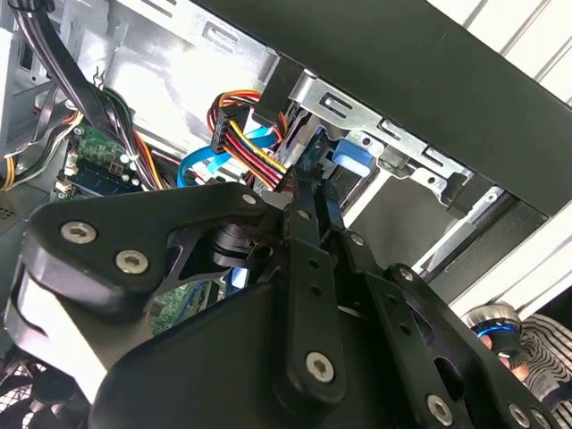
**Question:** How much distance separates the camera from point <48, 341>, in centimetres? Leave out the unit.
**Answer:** 7.5

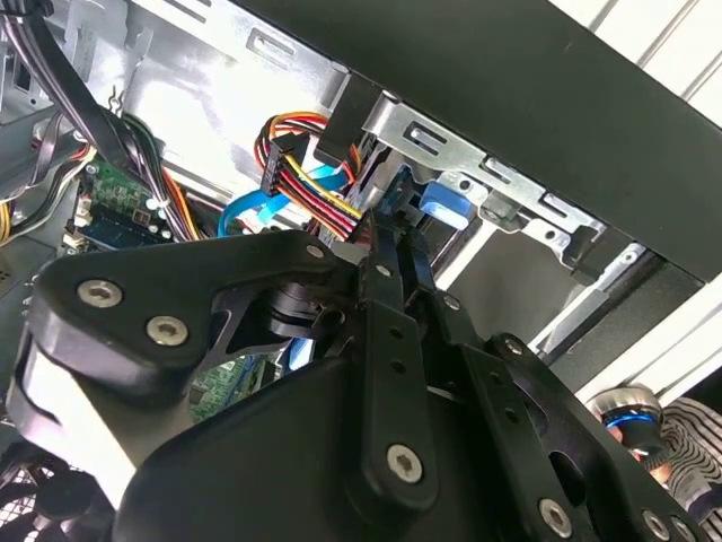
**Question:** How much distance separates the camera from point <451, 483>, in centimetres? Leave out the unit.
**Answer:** 7.5

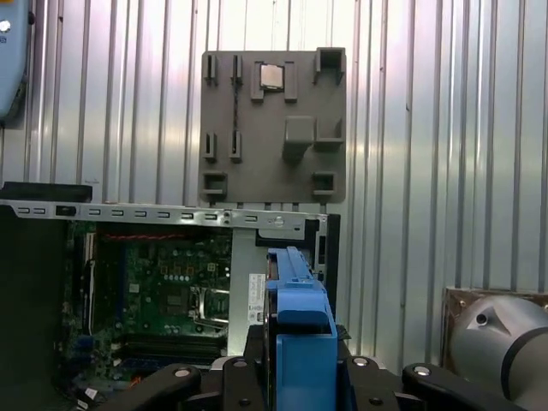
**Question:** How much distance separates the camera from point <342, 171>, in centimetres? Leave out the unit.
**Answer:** 48.4

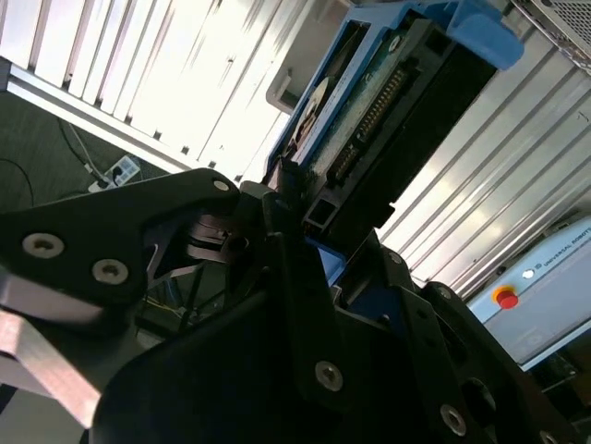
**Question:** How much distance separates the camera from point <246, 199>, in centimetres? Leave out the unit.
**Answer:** 11.9

